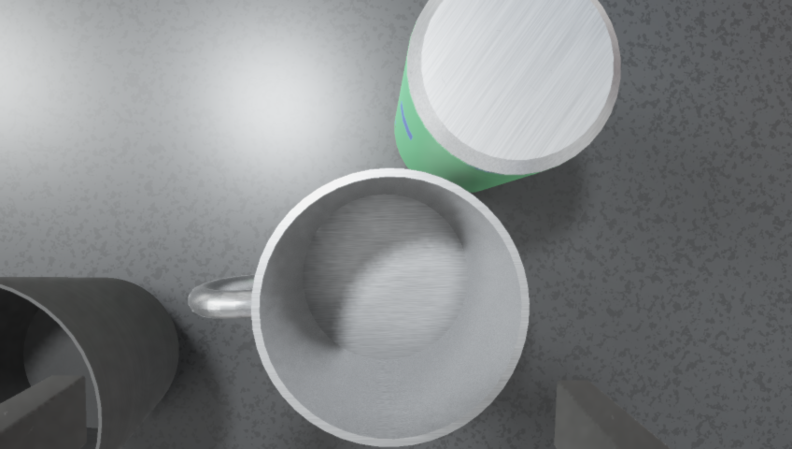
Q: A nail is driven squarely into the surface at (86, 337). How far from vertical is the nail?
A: 85°
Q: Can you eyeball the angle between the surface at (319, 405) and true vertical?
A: 0°
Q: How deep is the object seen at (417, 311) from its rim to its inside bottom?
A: 10.4 centimetres
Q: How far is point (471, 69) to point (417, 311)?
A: 14.8 centimetres
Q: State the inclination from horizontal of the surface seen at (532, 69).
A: 0°
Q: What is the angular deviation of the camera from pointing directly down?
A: 2°
